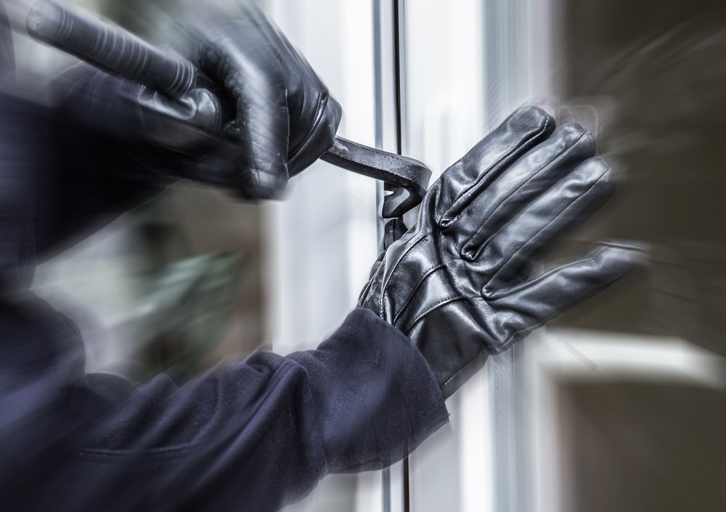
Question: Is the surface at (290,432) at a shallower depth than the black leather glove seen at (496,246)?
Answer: Yes.

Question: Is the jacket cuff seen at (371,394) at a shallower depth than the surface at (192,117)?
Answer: No.

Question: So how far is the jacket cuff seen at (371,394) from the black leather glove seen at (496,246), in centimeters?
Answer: 14 centimeters.

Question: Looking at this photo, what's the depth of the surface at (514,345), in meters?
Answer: 0.45 meters.

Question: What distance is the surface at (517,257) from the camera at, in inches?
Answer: 18 inches.

